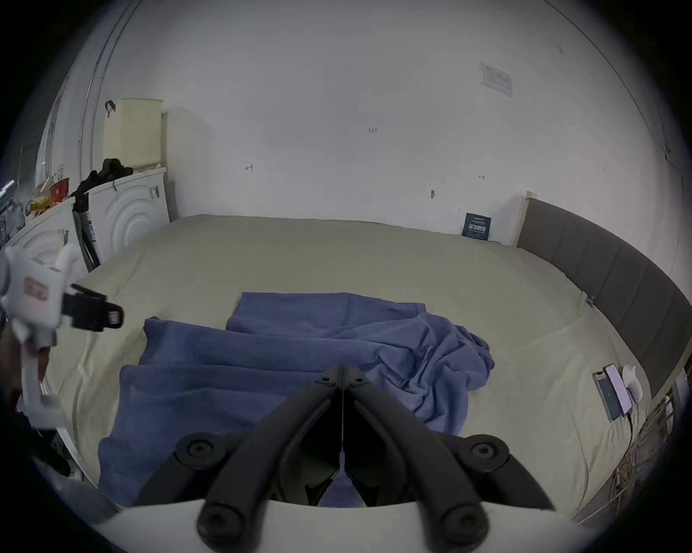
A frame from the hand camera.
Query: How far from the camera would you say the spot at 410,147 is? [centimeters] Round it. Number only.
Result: 83
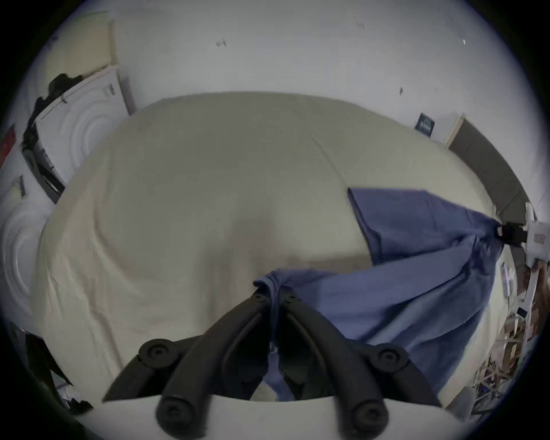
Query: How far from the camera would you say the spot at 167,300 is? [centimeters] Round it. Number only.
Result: 14
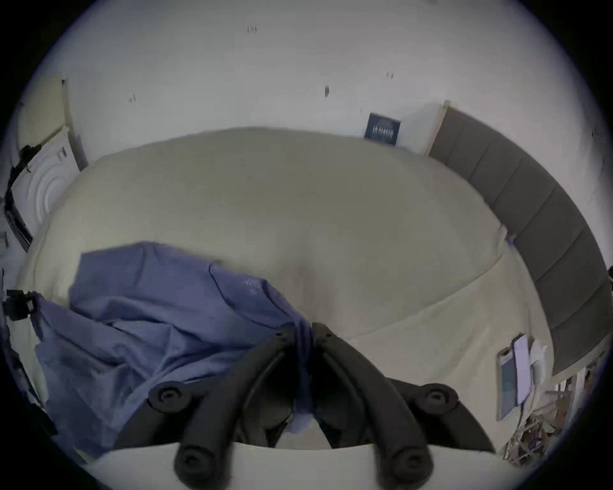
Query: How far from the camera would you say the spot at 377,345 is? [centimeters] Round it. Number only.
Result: 19
